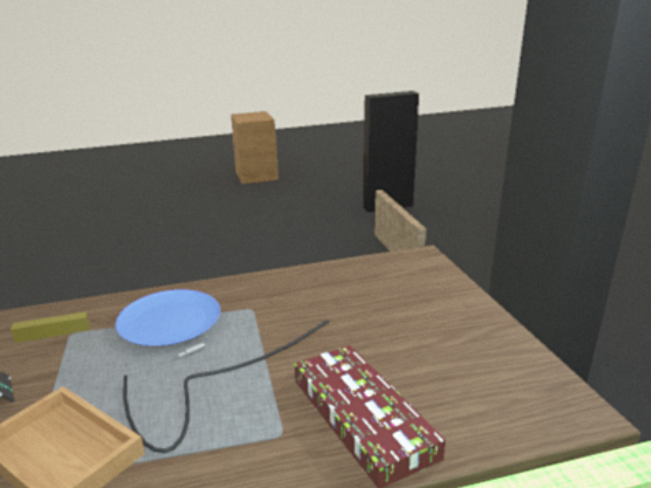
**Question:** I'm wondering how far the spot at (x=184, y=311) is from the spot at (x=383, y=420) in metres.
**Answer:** ~0.393 m

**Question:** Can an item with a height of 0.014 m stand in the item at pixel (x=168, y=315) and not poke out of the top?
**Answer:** no

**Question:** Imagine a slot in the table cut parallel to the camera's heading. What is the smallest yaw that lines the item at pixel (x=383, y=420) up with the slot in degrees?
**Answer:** ~28°

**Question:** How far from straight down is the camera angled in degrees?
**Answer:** ~65°

